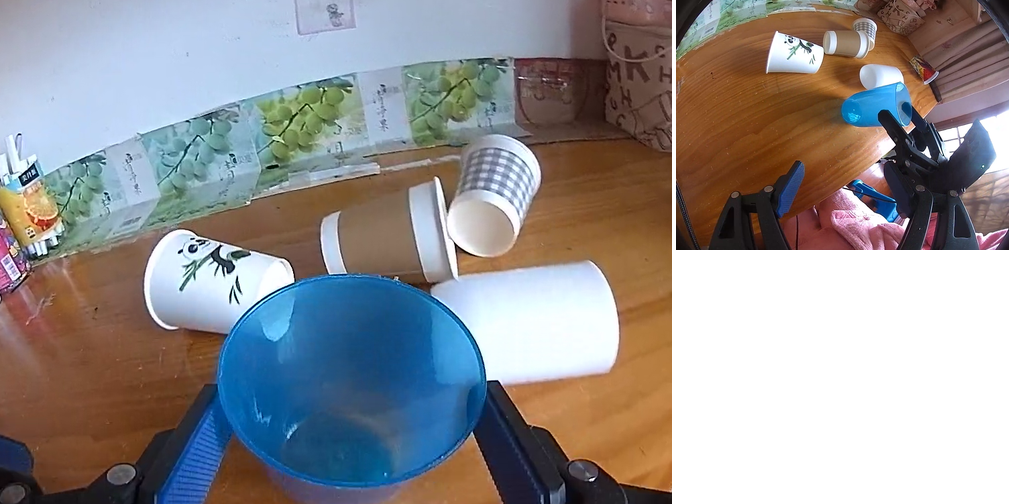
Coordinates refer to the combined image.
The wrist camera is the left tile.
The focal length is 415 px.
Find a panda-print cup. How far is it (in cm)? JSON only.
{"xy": [213, 282], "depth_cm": 24.2}
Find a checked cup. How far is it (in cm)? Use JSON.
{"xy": [495, 195], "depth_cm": 27.3}
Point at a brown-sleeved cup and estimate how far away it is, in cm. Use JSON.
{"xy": [387, 235], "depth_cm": 25.8}
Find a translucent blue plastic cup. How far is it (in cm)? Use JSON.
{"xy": [351, 390], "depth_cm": 14.1}
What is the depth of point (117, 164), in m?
0.52
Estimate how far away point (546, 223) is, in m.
0.33
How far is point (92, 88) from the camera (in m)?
0.45
